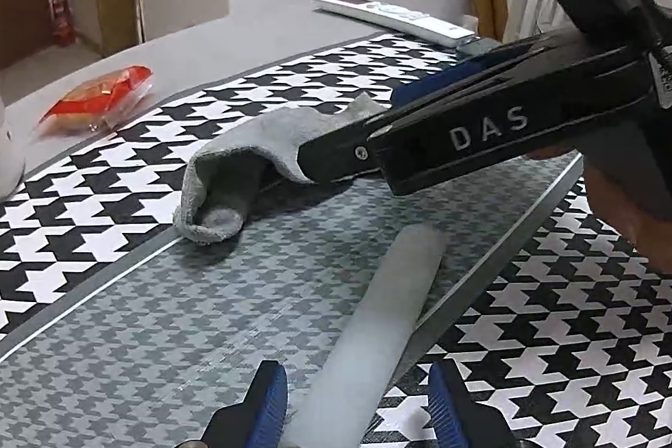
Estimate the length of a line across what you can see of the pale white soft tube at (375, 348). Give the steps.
Physical size ≈ 2.3 cm
Opposite edges: (342, 332), (398, 359)
Size in the image = √((398 - 342)² + (359 - 332)²) = 62 px
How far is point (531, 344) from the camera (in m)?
0.160
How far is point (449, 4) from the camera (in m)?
1.870
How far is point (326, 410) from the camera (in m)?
0.132
